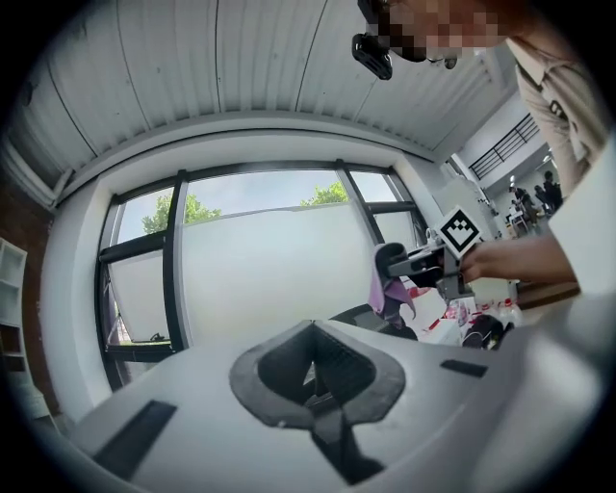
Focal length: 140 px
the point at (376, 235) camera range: 1.316 m
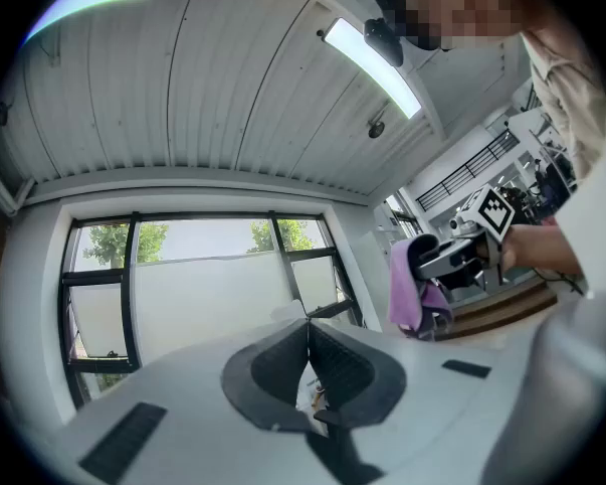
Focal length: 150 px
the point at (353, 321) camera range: 2.155 m
